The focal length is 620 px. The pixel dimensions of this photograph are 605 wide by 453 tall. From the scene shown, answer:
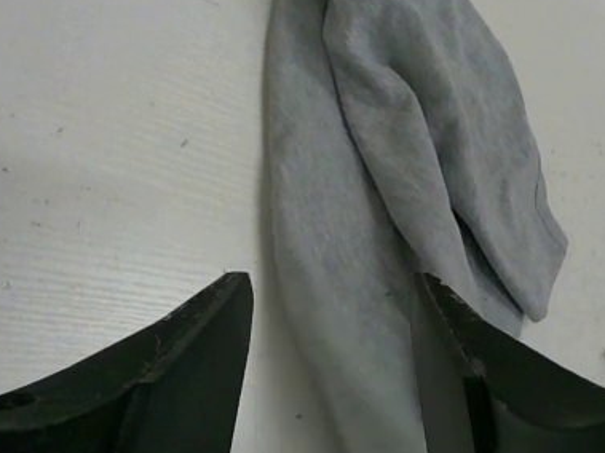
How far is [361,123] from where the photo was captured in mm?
353

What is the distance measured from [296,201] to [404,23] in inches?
4.64

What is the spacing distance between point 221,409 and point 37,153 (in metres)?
0.178

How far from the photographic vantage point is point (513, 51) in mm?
491

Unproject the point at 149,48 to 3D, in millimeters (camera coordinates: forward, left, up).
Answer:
(304, 73, 86)

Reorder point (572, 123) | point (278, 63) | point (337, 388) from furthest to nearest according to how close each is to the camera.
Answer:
point (572, 123)
point (278, 63)
point (337, 388)

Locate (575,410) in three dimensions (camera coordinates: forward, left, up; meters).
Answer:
(0.066, -0.030, -0.020)

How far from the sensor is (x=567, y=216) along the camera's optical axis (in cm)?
46.4

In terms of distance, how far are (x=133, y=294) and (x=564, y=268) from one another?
0.315m

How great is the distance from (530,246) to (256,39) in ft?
0.768

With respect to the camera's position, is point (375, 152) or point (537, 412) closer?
point (537, 412)

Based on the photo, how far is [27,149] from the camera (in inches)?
10.19

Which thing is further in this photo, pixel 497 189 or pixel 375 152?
pixel 497 189

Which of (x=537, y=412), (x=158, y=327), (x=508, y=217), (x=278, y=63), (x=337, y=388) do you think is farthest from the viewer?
(x=508, y=217)

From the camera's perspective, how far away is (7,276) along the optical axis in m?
0.241

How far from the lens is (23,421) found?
6.4 cm

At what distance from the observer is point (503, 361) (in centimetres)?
8.7

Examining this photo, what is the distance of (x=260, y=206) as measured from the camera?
0.313 metres

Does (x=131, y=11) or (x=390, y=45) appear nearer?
(x=131, y=11)

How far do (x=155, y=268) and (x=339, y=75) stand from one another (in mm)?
156

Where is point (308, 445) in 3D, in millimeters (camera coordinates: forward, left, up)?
(287, -3, -101)

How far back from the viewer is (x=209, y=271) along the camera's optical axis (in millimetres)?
287

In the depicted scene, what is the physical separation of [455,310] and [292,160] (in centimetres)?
22.4
